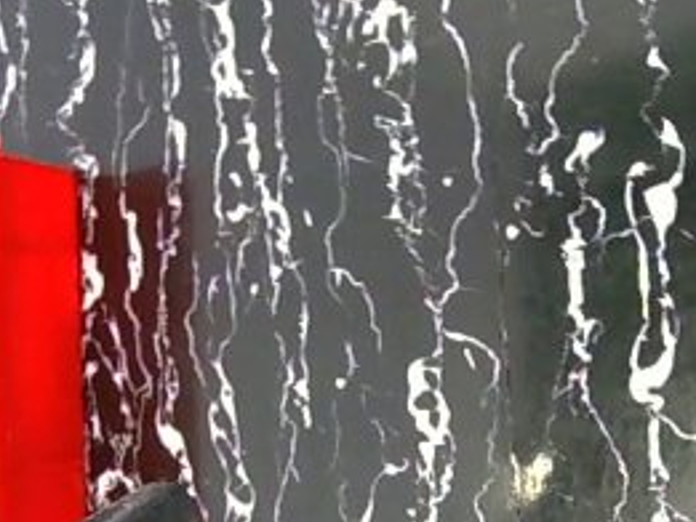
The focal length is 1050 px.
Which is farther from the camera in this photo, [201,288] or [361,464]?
[201,288]

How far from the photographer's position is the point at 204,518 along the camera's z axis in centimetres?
64.5

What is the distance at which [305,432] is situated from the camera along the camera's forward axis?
58.5 cm

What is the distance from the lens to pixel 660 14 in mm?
445

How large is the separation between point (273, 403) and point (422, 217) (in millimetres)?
150

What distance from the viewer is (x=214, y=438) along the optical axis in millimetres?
644

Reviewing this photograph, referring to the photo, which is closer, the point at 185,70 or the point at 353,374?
the point at 353,374

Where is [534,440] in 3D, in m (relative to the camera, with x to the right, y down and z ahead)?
(0.086, 0.083, 0.473)

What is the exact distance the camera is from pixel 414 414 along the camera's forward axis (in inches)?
20.76

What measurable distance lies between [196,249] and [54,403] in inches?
6.20

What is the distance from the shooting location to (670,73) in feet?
1.437

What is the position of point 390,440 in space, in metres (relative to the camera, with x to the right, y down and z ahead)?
(0.022, 0.093, 0.538)

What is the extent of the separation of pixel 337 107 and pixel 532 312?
0.174 metres

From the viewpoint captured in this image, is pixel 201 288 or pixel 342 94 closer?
pixel 342 94

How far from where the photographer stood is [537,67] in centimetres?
48.9

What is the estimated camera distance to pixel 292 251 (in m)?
0.604

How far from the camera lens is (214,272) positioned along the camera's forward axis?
25.73 inches

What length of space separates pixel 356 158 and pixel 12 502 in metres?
0.325

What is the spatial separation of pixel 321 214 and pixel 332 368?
85 mm

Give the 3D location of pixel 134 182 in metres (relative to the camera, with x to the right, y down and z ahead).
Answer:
(-0.137, -0.050, 0.721)

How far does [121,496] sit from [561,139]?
0.402 m

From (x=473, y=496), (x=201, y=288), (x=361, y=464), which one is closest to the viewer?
(x=473, y=496)

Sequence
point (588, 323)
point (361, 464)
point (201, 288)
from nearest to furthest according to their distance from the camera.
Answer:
1. point (588, 323)
2. point (361, 464)
3. point (201, 288)
